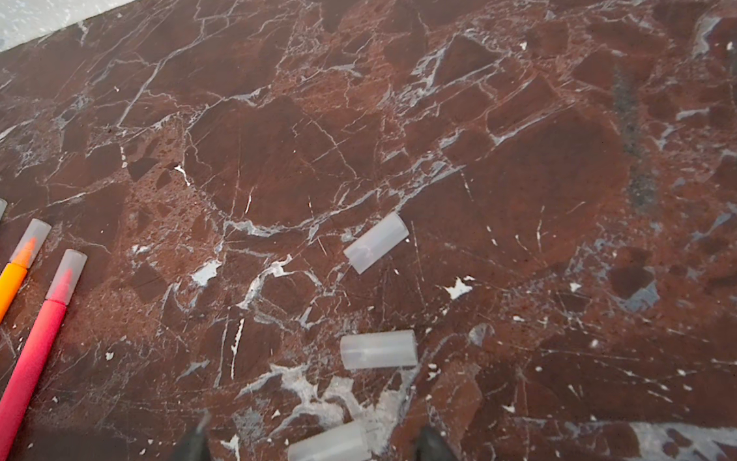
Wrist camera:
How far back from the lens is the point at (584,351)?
The depth is 21.3 centimetres.

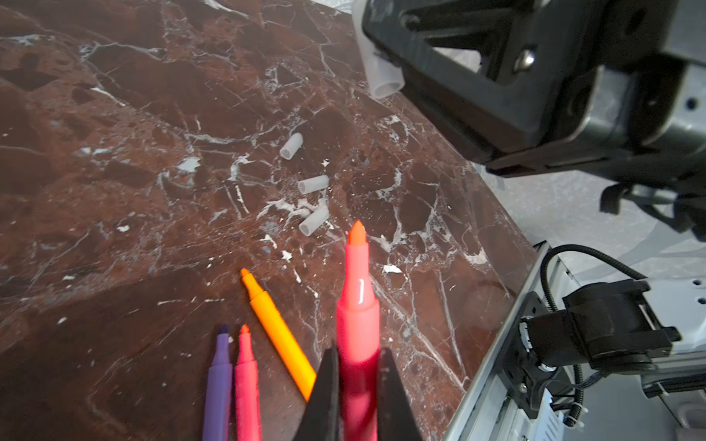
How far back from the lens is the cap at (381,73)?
The depth is 10.8 centimetres.

